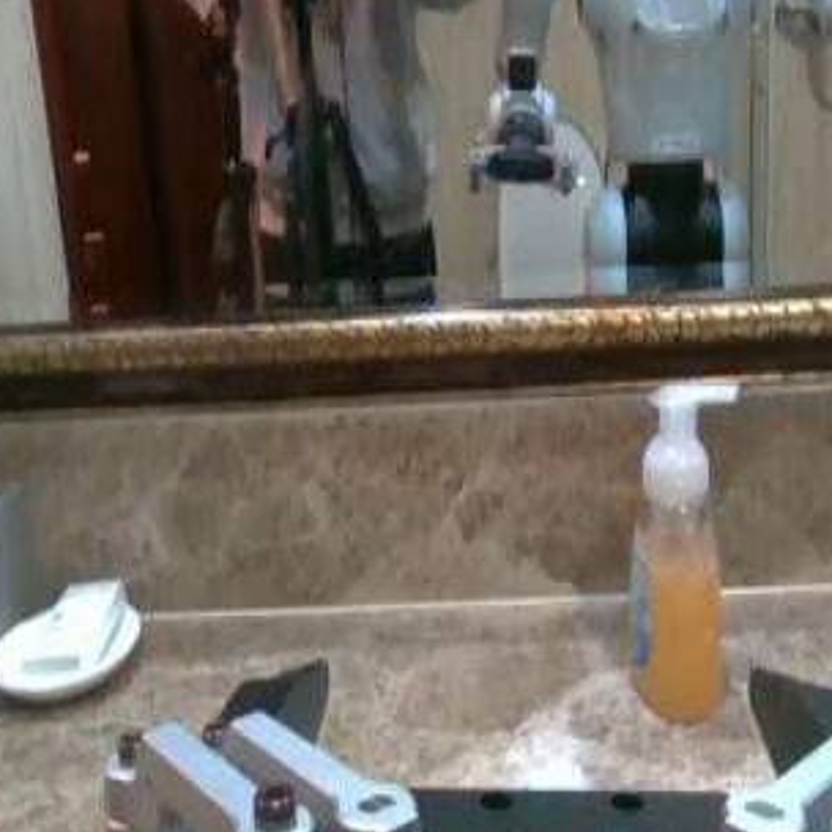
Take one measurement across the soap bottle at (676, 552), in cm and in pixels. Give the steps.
True span ≈ 4.9 cm
Endpoints: (633, 550), (715, 554)
Span in pixels = √((715 − 633)² + (554 − 550)²) = 82 px
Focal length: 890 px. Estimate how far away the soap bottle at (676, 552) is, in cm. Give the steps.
Distance from the camera = focal length × true span ÷ span in pixels = 890 × 4.9 ÷ 82 = 53.2 cm
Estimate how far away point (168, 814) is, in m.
0.13
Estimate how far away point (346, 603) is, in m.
0.67
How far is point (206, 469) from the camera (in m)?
0.65
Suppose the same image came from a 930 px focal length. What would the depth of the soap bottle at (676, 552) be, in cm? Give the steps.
Distance from the camera = focal length × true span ÷ span in pixels = 930 × 4.9 ÷ 82 = 55.6 cm
